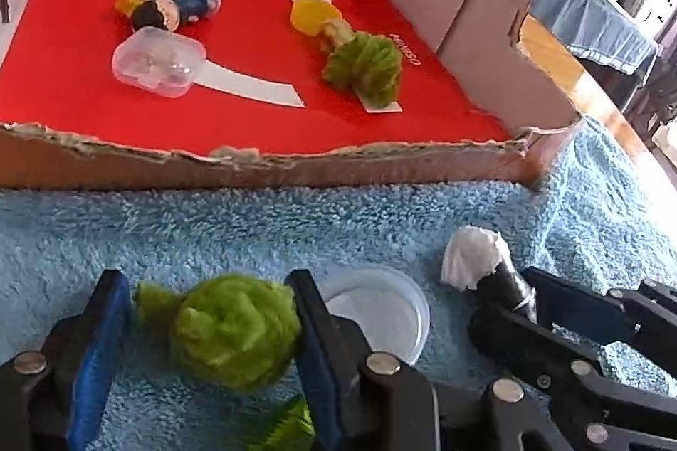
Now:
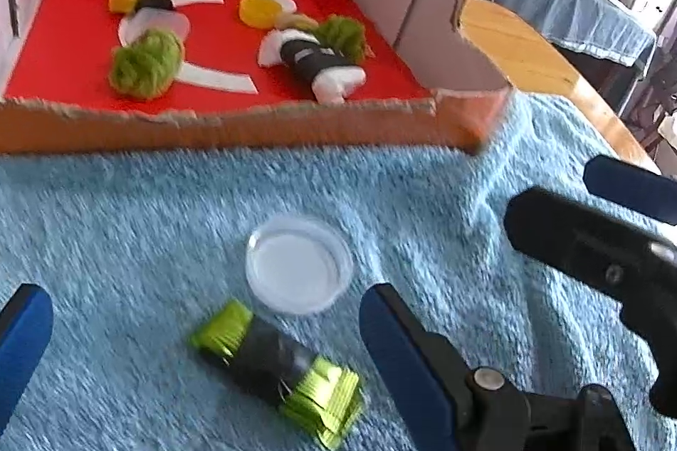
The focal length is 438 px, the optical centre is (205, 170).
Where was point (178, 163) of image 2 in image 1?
[222, 208]
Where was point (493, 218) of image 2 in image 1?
[551, 262]
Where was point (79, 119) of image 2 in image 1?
[96, 153]
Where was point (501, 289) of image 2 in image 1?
hidden
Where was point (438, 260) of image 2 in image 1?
hidden
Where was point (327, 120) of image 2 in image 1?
[413, 161]
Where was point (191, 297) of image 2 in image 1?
hidden
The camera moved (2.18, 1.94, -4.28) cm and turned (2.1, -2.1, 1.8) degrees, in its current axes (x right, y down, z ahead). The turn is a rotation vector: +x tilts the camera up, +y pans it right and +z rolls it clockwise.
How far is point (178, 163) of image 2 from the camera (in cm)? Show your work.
Match in image 1: (222, 208)
Lens distortion: small
Corrected for the turn = (222, 208) rotated by (-2.1, 2.1, -1.8) degrees = (240, 224)
Disparity in x = 240 − 178 = 62 px
Pixels from centre = 240 − 205 = 35 px
Depth = (focal length × move right − pixels from centre × move ahead) ÷ disparity = (438 × 2.18 − 35 × (-4.28)) ÷ 62 = (954.84 − (-149.8)) ÷ 62 = 1104.64 ÷ 62 = 17.8 cm
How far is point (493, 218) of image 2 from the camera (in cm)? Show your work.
Match in image 1: (551, 262)
Lens distortion: too large to triangulate
Depth by eye ≈ 18.8 cm
